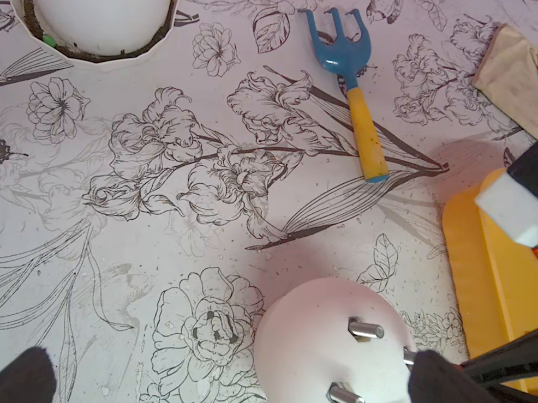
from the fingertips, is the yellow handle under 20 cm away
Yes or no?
no

